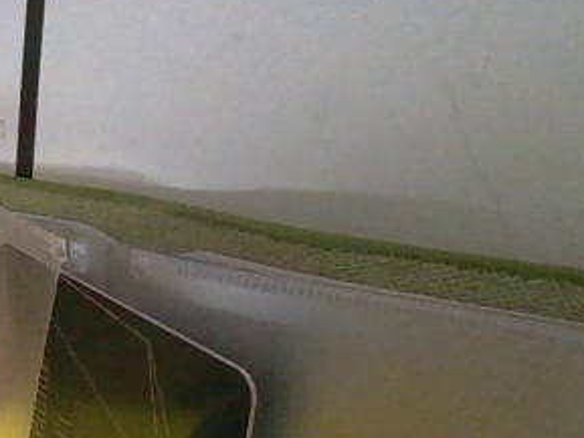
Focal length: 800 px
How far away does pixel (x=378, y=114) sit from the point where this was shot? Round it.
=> Its depth is about 10 centimetres.
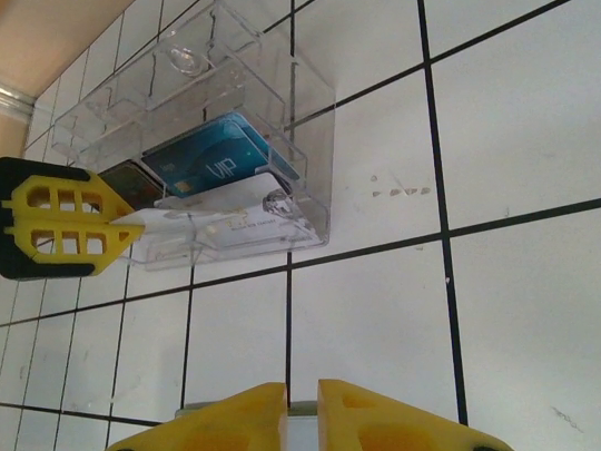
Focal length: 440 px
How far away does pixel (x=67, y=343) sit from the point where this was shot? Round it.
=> Its depth is about 45 centimetres.
